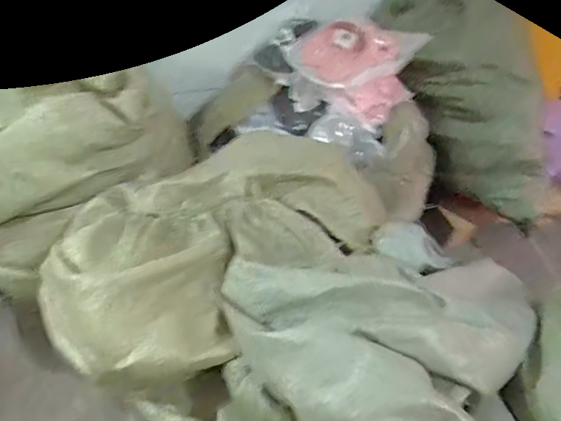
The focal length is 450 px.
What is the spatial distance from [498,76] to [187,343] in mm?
996

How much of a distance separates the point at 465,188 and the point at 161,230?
980 millimetres

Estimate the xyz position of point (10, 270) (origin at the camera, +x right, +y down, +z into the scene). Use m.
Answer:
(-0.682, 0.152, 1.148)

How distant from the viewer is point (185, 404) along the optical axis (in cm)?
86.9

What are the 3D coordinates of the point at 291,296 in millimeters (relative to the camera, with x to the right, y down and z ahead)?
(17, 137, 725)

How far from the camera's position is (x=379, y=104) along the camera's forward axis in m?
1.018

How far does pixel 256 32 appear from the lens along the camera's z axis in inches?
64.02

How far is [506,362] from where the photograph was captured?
68.6cm

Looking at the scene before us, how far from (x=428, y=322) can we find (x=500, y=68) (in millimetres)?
778

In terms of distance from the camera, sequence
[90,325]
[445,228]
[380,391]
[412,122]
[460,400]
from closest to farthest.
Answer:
[380,391] → [460,400] → [90,325] → [412,122] → [445,228]

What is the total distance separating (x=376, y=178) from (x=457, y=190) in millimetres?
513

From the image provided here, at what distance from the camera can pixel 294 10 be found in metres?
1.553

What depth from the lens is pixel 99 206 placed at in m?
0.911

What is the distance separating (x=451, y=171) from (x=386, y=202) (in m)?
0.492

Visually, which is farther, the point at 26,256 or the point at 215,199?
the point at 26,256

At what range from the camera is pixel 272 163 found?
101.6 cm

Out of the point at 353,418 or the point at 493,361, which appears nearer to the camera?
the point at 353,418

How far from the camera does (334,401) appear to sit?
0.595 meters

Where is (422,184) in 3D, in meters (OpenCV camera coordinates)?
(0.381, -0.070, 1.220)

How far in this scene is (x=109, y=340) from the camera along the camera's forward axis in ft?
2.362

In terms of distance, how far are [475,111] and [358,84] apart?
0.464m

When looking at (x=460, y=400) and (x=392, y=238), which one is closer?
(x=460, y=400)

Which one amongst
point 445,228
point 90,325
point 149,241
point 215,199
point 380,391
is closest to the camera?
point 380,391
